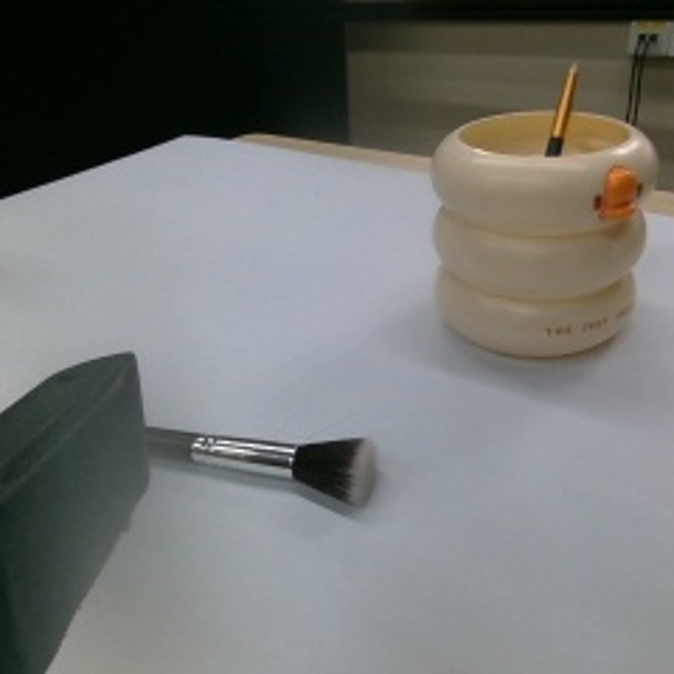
Find the distance between the thin brush handle @ (245,456) and the cup @ (537,220). Use cm.
=> About 15.5 centimeters.
is the cup @ (537,220) thinner than 20 centimeters across
=> Yes.
